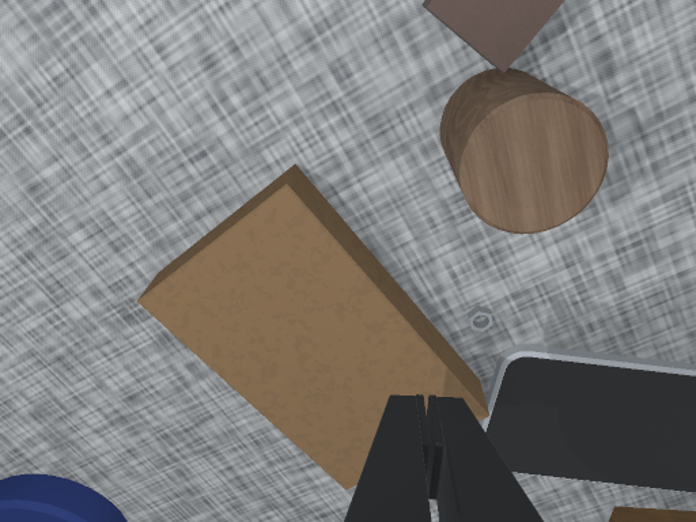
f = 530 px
<question>From the viewpoint of this shot, is the nut at (x=481, y=324) under 4 in away?</question>
<answer>No.</answer>
<question>From the viewpoint of this shot, is the box at (x=306, y=324) under 3.5 in away?</question>
<answer>No.</answer>
<question>From the viewpoint of this shot, is the cylinder at (x=522, y=151) under 3.5 in away?</question>
<answer>No.</answer>
<question>From the viewpoint of this shot, is the surface at (x=295, y=72) under 17 in away?</question>
<answer>Yes.</answer>
<question>From the viewpoint of this shot, is the phone at (x=594, y=418) under 4.6 in away?</question>
<answer>No.</answer>
<question>From the viewpoint of this shot, is the surface at (x=65, y=282) under 23 in away?</question>
<answer>Yes.</answer>
